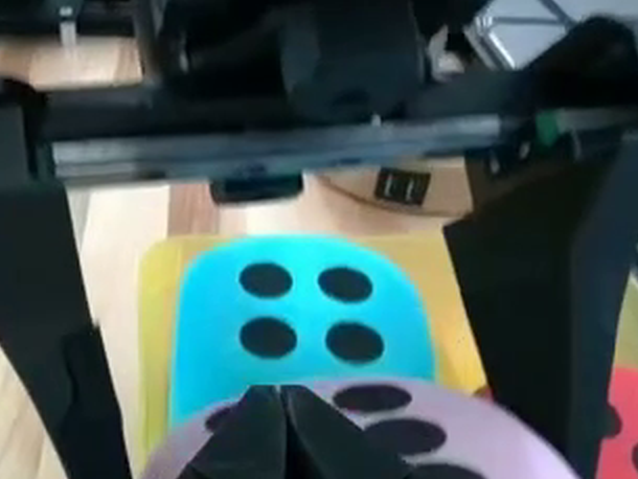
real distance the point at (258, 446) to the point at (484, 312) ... 9.8 centimeters
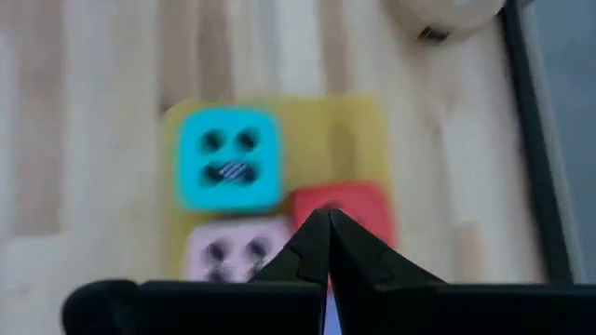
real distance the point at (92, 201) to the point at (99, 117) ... 8.3 centimeters
